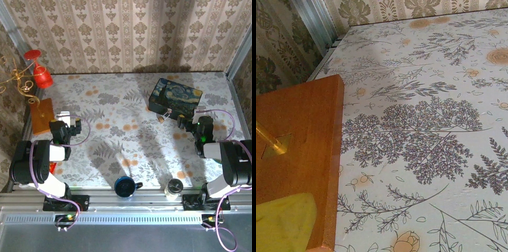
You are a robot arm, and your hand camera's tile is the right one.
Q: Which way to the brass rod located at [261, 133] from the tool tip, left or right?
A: left
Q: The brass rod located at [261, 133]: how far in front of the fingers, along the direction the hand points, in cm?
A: 9.7 cm
